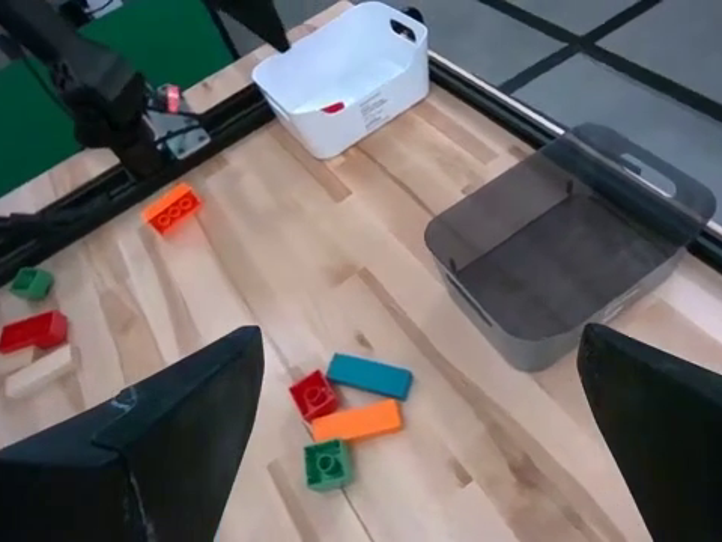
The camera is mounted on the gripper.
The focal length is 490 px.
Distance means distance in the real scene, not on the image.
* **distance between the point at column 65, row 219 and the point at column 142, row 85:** 20 cm
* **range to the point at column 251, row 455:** 42 cm
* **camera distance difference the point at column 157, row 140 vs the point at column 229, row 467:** 57 cm
